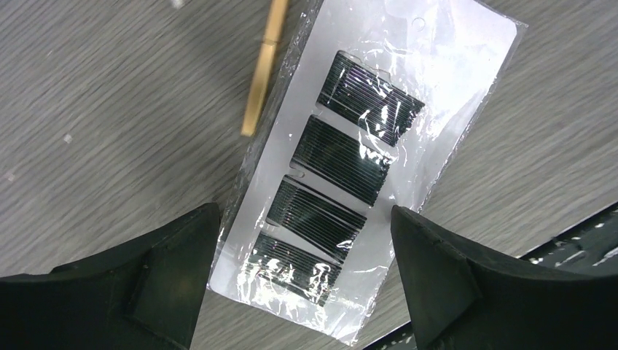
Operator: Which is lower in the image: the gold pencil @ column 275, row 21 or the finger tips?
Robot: In the image, the finger tips appear lower than the gold pencil @ column 275, row 21.
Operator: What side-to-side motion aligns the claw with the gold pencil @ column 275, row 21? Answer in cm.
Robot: It's 1.1 centimeters left.
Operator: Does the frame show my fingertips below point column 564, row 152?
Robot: Yes.
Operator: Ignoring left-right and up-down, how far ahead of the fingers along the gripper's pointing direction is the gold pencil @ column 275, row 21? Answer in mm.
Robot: It's 51 millimeters.
